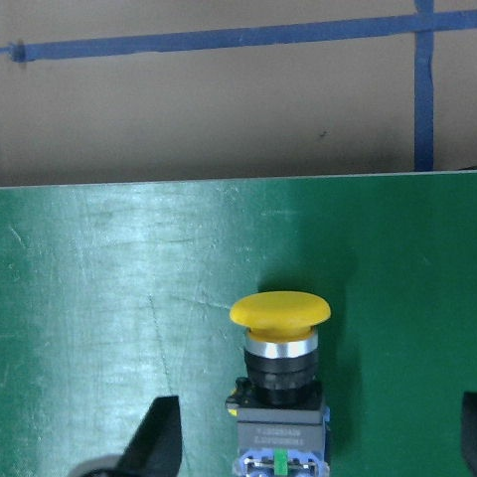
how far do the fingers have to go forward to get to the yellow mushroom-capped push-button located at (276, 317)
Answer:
Estimated 2.1 centimeters.
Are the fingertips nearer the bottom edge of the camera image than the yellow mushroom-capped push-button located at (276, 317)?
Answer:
Yes.
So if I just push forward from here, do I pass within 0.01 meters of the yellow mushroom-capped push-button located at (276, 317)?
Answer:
No
